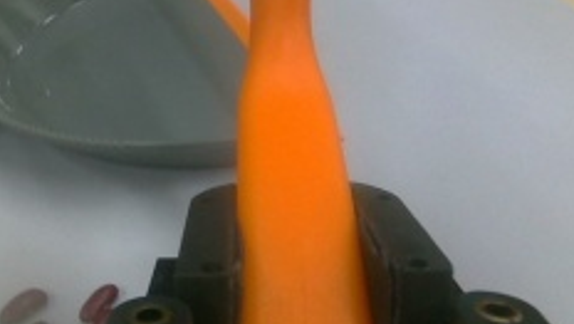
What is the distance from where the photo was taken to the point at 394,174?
0.238 metres

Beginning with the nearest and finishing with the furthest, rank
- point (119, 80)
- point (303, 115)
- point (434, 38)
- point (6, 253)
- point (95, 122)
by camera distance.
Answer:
point (303, 115) → point (6, 253) → point (95, 122) → point (119, 80) → point (434, 38)

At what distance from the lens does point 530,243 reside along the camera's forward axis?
0.219 metres

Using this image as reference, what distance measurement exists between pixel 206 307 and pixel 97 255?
13.9cm

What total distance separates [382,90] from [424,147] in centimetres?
4.1

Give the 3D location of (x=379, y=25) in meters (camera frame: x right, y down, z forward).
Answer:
(0.052, -0.076, 0.315)

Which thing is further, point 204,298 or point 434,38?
point 434,38

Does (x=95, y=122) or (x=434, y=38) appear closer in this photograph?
(x=95, y=122)

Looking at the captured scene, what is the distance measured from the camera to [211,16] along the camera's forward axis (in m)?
0.298

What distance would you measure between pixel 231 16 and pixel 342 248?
0.239m

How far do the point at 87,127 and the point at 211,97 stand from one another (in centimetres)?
5.9

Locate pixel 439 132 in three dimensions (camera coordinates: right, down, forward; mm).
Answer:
(70, -13, 259)

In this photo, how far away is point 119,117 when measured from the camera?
24.7cm

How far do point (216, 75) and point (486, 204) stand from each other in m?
0.138

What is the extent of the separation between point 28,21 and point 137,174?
11.5cm

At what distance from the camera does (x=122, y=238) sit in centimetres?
20.3

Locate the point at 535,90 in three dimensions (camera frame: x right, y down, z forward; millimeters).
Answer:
(125, -36, 285)

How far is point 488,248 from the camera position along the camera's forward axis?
0.707ft

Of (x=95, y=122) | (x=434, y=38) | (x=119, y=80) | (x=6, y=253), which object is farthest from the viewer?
(x=434, y=38)

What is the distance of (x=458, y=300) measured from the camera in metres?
0.072

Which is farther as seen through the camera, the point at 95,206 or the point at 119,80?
the point at 119,80

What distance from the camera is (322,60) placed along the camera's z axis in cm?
29.0

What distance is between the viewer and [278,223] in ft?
0.284
